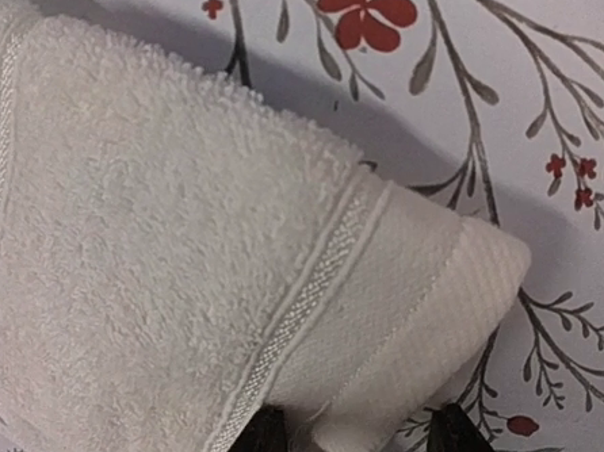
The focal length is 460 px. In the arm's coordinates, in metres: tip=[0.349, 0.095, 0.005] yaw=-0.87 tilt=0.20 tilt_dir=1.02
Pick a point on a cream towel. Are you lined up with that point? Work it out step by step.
Cream towel: at (155, 255)
Where the gripper would land: (357, 426)
Error right in the picture ≈ -0.036 m
Error up in the picture ≈ 0.042 m
Picture right, in the arm's axes = (cos(yaw), sin(yaw)) = (cos(-0.87), sin(-0.87)) = (0.645, -0.764)
Picture up, in the arm's axes = (-sin(yaw), cos(yaw)) = (0.764, 0.645)
Move = error right × picture right + error up × picture up = -0.036 × (0.645, -0.764) + 0.042 × (0.764, 0.645) = (0.009, 0.055) m
Target = tip + move = (0.349, 0.095) + (0.009, 0.055) = (0.358, 0.150) m
Length of the move = √(0.009² + 0.055²) = 0.056 m
Lined up (within 0.02 m)? 0.056 ≥ 0.02, so no
